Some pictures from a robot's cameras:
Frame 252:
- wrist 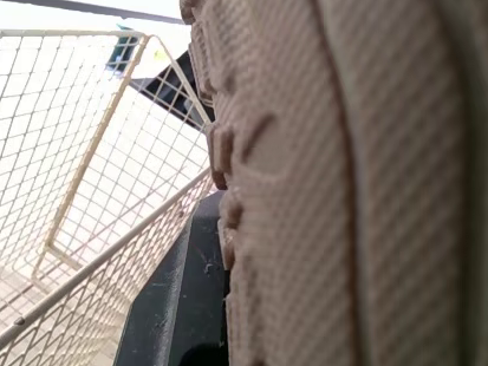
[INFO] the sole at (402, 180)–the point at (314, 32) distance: 2.5 centimeters
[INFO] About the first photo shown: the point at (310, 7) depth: 6.9 centimeters
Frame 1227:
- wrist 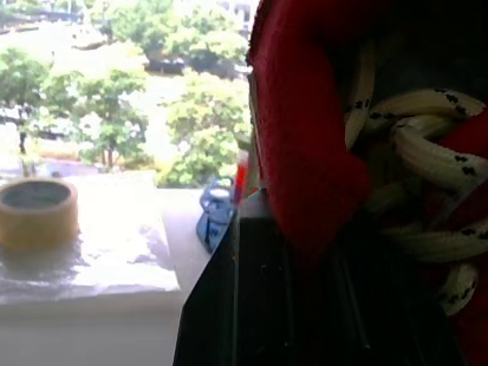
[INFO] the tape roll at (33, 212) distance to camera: 53.2 centimeters
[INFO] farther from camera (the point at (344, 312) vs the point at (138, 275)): the point at (138, 275)
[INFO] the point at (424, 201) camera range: 7.2 centimeters
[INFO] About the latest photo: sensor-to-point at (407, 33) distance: 8.2 centimeters
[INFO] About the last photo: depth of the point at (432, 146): 6.8 centimeters
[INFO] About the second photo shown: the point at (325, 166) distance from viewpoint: 6.3 centimeters
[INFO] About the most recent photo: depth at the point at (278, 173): 6.6 centimeters
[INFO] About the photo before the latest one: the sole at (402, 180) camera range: 6.3 centimeters
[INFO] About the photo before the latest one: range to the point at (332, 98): 6.7 centimeters
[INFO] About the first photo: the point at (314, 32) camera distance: 6.8 centimeters
